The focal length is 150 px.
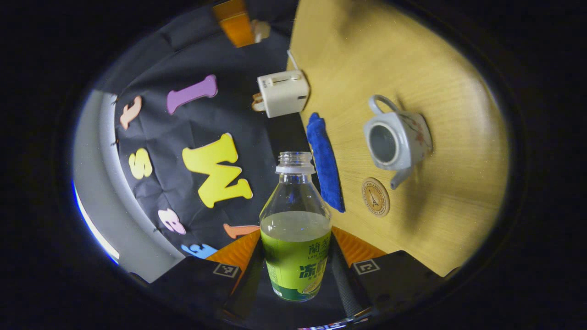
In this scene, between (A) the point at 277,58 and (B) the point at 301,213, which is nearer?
(B) the point at 301,213

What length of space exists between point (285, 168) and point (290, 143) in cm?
51.8

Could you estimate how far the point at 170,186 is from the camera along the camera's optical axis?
22.37 inches

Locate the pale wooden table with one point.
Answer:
[440, 82]

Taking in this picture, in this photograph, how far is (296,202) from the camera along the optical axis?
103 mm

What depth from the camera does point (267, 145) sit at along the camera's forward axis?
59.7cm

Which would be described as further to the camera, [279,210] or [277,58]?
[277,58]

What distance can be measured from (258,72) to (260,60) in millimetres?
68

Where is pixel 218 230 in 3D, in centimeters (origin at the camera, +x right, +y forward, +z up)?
(-41.5, 65.4, -39.9)

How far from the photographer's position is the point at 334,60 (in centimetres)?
20.5

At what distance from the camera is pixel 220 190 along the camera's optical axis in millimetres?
602

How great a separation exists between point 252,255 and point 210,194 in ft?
2.079

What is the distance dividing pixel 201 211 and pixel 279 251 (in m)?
0.730

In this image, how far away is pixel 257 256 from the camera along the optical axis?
0.095 metres

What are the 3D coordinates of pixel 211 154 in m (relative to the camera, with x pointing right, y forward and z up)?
(-0.366, 0.573, 0.064)

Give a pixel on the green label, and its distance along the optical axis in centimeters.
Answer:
(290, 261), 9.1 centimeters

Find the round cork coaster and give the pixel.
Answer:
[375,197]

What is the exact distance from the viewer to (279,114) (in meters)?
0.514

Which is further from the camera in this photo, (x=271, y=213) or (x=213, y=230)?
(x=213, y=230)

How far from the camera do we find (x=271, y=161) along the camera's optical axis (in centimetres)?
60.8

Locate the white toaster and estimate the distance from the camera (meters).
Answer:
(281,93), 0.383 meters
